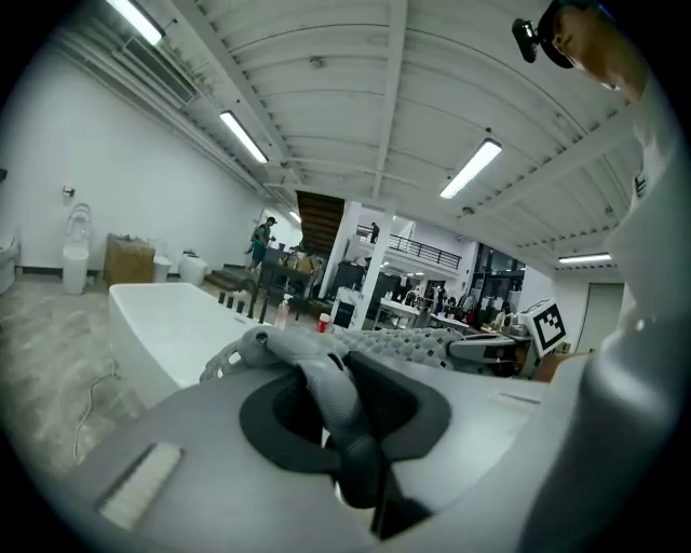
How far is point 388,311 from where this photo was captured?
3.365 meters

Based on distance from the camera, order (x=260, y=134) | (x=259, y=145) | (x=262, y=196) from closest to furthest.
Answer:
1. (x=260, y=134)
2. (x=259, y=145)
3. (x=262, y=196)

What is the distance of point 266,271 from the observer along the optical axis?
11.229ft

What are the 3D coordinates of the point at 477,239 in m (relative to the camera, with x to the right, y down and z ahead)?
(3.185, -0.799, 3.086)

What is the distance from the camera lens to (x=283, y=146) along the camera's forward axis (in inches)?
89.63

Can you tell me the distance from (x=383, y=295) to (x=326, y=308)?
4.060 ft

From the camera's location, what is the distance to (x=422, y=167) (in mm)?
2075

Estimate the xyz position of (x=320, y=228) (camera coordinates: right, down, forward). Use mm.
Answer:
(-593, -1320, 4638)

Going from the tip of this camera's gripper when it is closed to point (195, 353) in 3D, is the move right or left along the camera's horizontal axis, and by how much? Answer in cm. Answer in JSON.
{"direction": "left", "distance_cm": 62.2}

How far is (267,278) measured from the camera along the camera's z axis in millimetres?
3410

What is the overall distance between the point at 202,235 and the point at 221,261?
0.954 meters

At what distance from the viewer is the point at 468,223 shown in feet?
9.909

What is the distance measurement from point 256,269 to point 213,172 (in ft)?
8.396

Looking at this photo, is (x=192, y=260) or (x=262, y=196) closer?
(x=192, y=260)

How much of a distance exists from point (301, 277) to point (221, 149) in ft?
9.712

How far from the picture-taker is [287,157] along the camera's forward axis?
2495 mm

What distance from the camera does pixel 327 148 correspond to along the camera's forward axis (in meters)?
2.260

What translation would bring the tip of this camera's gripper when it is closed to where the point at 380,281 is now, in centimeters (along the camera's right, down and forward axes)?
(84.5, 11.2, 329.3)

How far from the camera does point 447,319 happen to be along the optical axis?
2.915 meters

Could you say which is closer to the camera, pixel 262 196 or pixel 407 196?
pixel 407 196

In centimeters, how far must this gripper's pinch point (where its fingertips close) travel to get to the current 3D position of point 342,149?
290.5

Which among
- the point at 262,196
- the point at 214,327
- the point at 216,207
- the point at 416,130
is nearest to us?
the point at 214,327

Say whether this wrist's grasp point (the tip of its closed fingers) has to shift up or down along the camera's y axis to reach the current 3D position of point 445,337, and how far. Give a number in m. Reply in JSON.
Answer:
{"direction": "down", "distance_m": 0.054}

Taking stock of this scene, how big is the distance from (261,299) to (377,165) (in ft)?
10.787

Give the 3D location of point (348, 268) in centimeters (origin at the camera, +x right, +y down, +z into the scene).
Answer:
(16.5, -11.2, 347.3)

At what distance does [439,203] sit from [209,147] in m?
4.490
